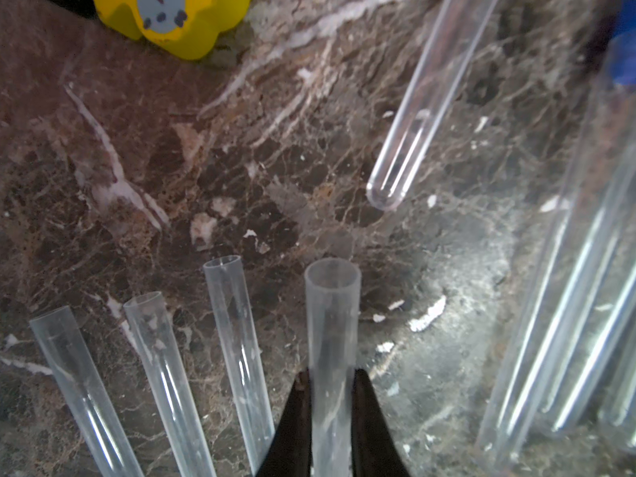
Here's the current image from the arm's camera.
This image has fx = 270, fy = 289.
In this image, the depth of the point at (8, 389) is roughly 172 millimetres.
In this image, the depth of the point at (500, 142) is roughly 91 millimetres.
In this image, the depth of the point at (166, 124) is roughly 114 millimetres.
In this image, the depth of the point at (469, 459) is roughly 119 millimetres.
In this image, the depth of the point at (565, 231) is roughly 92 millimetres.
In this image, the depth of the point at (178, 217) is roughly 122 millimetres.
